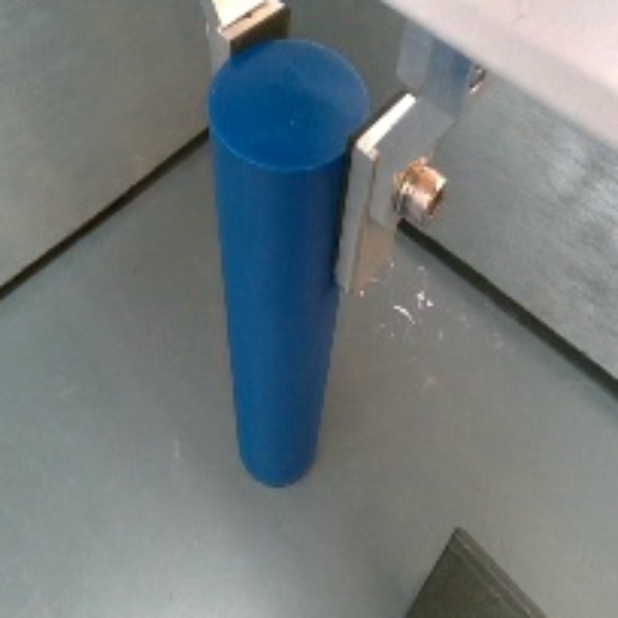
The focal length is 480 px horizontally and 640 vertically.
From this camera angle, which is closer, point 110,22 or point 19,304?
point 19,304

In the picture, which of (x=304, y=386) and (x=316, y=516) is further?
(x=316, y=516)

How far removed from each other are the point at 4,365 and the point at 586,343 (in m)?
0.316

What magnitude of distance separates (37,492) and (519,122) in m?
0.294

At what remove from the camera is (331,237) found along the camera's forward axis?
13.5 cm

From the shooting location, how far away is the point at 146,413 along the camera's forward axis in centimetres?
24.2

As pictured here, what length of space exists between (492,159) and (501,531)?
6.08 inches

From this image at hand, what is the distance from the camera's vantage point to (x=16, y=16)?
0.267 m

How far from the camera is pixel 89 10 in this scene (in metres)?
0.292

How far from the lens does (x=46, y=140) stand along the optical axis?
28.0cm

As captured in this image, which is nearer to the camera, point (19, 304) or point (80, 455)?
point (80, 455)

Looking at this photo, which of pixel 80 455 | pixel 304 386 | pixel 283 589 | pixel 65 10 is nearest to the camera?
pixel 304 386

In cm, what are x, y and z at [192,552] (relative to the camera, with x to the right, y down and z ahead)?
(-5.3, 8.3, 21.1)

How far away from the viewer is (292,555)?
21.3 centimetres

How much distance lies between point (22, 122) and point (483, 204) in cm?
27.8

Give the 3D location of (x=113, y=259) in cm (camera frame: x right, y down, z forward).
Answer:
(-12.4, -2.4, 29.1)

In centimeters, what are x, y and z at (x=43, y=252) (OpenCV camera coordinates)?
(-16.5, -2.6, 28.2)

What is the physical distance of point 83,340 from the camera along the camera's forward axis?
262 millimetres

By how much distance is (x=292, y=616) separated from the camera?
0.202 metres

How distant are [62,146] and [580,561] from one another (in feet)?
1.070

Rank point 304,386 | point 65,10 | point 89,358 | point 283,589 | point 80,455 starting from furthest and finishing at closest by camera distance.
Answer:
point 65,10
point 89,358
point 80,455
point 283,589
point 304,386

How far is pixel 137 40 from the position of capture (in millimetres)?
312

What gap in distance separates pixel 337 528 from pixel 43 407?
15.9 centimetres
